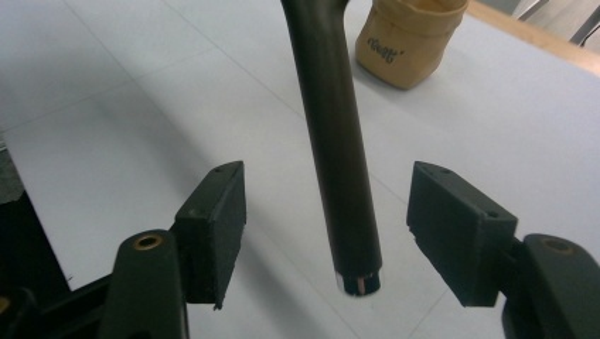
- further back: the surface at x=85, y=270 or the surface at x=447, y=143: surface at x=447, y=143
